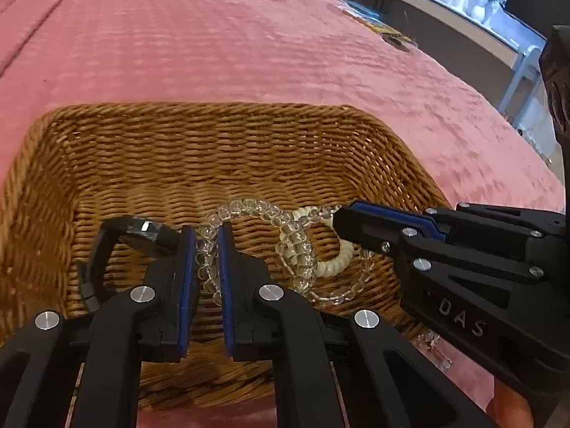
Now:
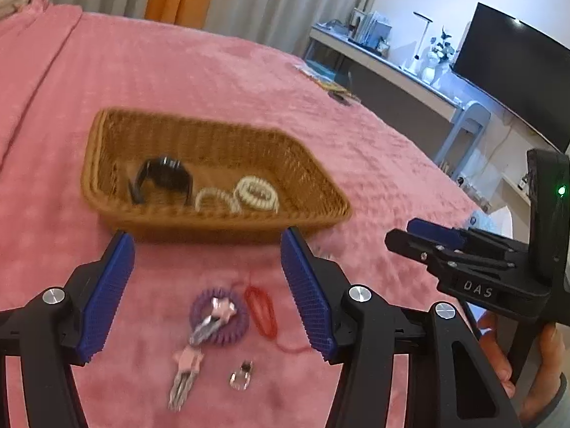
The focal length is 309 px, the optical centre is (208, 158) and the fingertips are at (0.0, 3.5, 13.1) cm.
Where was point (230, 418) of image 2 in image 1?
out of view
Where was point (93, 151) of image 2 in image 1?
[0, 221]
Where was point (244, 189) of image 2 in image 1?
[302, 230]
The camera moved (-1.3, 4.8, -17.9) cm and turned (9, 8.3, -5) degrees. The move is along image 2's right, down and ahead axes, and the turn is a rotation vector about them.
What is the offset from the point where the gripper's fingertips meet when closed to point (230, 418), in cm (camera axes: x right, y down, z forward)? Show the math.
In image 1: out of view, so can't triangulate
Estimated depth ≈ 15.9 cm
Right of the camera ≈ 1.6 cm
Down from the camera ≈ 18.3 cm
From the fingertips = (right, down, depth) − fingertips = (1.6, 18.3, 15.9) − (0.0, 3.5, 13.1) = (1.6, 14.8, 2.8) cm
If I closed now, would that point be between the fingertips? no
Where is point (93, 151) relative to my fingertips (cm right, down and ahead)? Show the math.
In image 1: (0, 221)
Lens distortion: too large to triangulate
Estimated depth ≈ 28.6 cm
Right of the camera ≈ -11.1 cm
Down from the camera ≈ -0.7 cm
From the fingertips = (right, down, depth) − fingertips = (-11.1, -0.7, 28.6) − (0.0, 3.5, 13.1) = (-11.1, -4.2, 15.5) cm
If I closed now, would that point be between the fingertips? no
